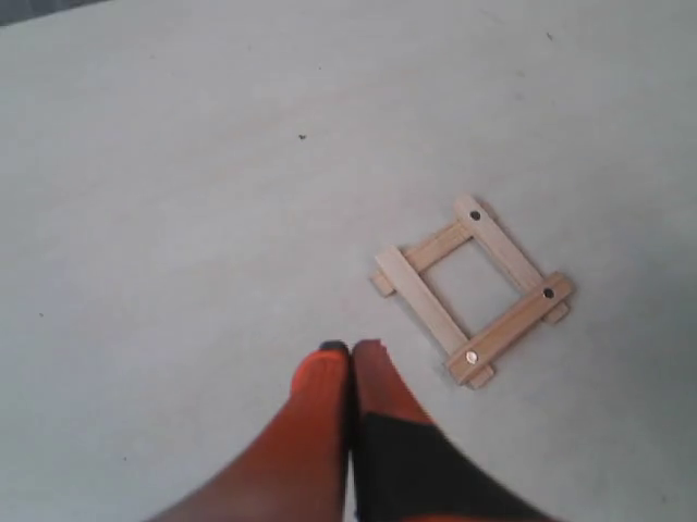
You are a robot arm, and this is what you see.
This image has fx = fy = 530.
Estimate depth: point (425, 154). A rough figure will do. 44 centimetres.
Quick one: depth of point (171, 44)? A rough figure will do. 45 centimetres.
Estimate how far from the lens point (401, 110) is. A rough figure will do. 45 centimetres.
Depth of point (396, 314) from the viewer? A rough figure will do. 38 centimetres.
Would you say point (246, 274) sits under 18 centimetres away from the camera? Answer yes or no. No.
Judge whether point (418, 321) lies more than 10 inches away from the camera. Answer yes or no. Yes.
